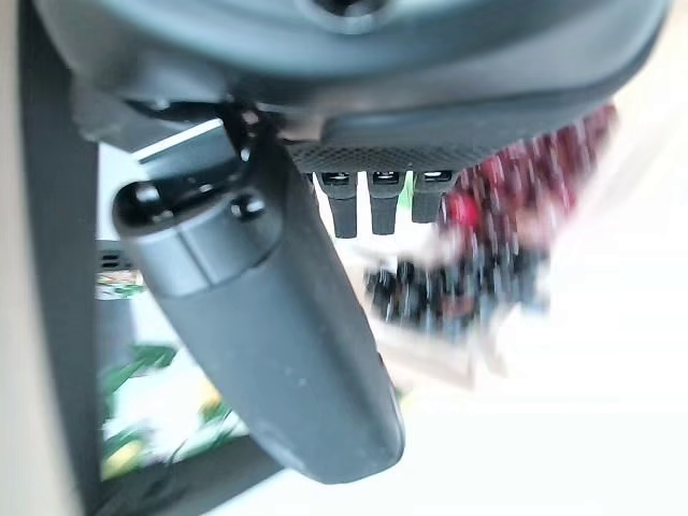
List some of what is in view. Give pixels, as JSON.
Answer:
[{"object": "red grapes", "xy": [532, 183]}]

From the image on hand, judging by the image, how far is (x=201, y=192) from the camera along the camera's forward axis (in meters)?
0.06

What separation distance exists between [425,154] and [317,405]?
2.51 inches

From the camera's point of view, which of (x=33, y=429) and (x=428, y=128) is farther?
(x=33, y=429)

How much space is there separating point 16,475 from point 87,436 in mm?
22

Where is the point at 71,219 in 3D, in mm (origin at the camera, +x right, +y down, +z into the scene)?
(-67, -12, 79)

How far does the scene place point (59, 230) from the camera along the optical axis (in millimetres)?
77

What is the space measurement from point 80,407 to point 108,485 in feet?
0.19

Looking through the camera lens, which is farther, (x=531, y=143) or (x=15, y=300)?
(x=531, y=143)

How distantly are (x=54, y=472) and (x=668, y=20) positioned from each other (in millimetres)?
418

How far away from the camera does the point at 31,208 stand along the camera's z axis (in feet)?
0.22

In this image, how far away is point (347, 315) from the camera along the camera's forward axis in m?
0.07

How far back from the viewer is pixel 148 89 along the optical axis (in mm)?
48

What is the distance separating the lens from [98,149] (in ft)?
0.27

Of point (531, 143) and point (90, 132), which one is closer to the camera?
point (90, 132)

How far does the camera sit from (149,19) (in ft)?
0.13

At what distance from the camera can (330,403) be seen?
0.07 metres

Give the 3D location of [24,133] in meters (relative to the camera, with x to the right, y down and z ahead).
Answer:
(-0.061, -0.026, 0.061)
